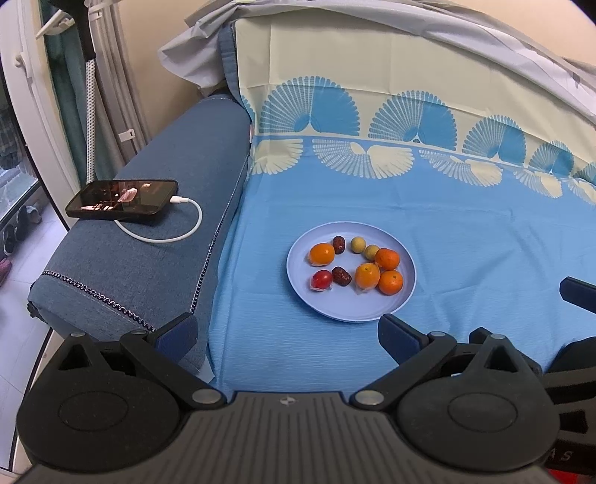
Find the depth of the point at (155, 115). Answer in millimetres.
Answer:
I'd estimate 890 mm.
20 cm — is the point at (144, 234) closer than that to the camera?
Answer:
nope
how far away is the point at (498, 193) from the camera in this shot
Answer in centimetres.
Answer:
Close to 55.9 cm.
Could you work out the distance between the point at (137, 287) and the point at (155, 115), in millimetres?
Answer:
I'd say 919 mm.
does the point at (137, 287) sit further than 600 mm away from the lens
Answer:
nope
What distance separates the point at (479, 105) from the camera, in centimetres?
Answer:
The depth is 58.7 cm.
